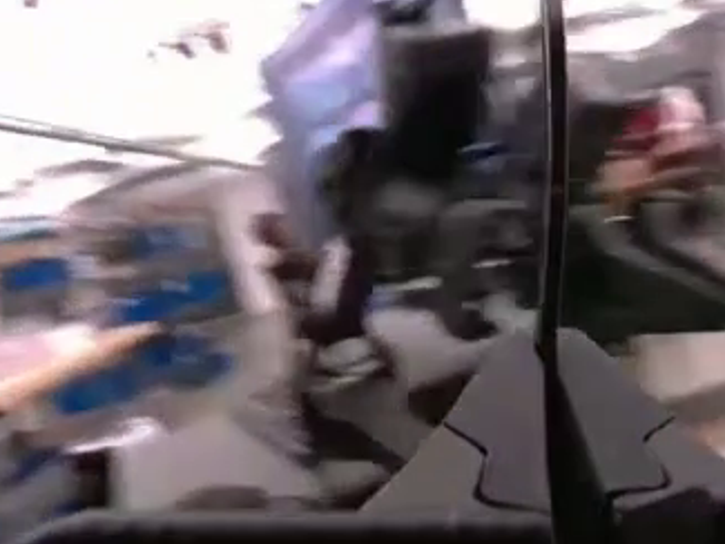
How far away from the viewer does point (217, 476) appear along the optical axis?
3.734 feet

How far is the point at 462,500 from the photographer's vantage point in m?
0.060

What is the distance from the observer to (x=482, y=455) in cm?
6.7

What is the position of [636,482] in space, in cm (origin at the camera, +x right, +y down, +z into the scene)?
(2.4, 1.9, 6.2)

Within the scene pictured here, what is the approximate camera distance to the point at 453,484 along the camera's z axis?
62 mm

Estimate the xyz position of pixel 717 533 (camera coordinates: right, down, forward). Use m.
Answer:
(0.024, 0.018, 0.046)

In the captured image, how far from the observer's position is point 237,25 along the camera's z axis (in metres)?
3.711

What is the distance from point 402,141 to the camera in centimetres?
38.0

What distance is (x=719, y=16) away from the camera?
373.9cm

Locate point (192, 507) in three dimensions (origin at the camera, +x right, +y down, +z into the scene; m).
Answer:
(-0.173, 0.245, 0.787)

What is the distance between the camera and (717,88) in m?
3.824

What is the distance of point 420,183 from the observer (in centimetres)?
38.5
